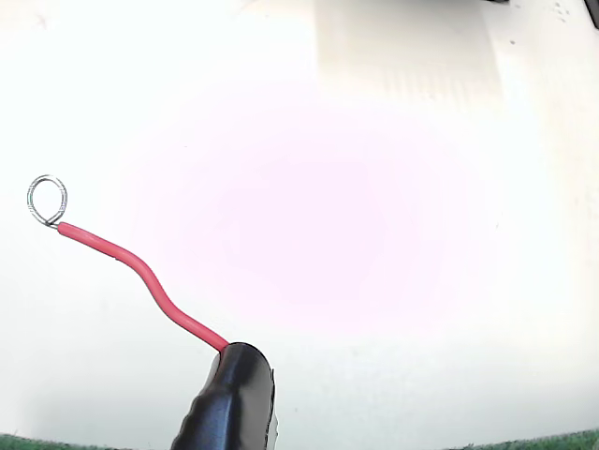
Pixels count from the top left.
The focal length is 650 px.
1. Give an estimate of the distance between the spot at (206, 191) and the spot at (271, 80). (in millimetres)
~64 millimeters
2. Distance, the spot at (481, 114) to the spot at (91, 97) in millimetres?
Around 182 millimeters.
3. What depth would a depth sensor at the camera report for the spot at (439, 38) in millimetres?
It's 309 millimeters away.
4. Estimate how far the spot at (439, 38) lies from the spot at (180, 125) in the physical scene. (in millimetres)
Looks like 136 millimeters.
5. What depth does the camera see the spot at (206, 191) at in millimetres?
260 millimeters from the camera.
